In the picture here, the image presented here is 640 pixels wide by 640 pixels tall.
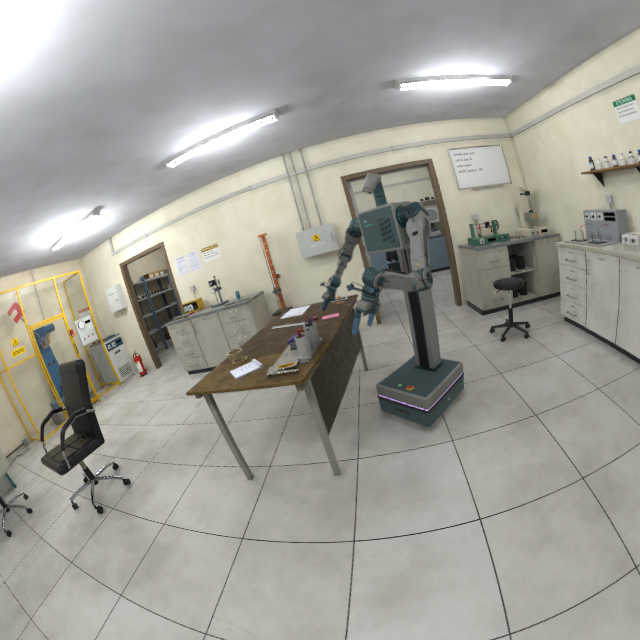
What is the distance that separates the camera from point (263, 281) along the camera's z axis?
13.047ft

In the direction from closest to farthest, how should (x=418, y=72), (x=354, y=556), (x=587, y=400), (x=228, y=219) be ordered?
(x=354, y=556), (x=587, y=400), (x=418, y=72), (x=228, y=219)

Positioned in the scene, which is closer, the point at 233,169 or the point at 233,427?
the point at 233,427

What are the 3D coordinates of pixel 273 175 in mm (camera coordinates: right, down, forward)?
(-637, -1981, 3509)

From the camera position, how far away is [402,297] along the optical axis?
4.984m

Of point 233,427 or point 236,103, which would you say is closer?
point 236,103

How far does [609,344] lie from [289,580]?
2.951 meters

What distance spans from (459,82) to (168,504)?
4.292m

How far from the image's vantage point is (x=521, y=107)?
229.7 centimetres

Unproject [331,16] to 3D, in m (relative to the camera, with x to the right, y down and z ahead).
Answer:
(0.066, -1.738, 0.950)

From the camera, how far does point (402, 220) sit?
1443mm

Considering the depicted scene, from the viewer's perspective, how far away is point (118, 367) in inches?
171.76

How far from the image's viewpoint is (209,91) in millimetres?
1461

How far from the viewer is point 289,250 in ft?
12.464

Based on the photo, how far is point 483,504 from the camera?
0.997 metres

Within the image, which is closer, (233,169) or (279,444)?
(279,444)

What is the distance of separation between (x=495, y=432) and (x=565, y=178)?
3.035 m

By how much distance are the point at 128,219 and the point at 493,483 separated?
5278 mm

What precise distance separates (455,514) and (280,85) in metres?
2.983

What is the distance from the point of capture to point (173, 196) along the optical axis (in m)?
3.543

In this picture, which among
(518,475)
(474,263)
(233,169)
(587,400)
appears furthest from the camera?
(233,169)

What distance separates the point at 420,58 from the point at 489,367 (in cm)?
264.1

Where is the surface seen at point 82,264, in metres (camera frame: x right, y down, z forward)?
(-4.909, -1.147, 4.339)
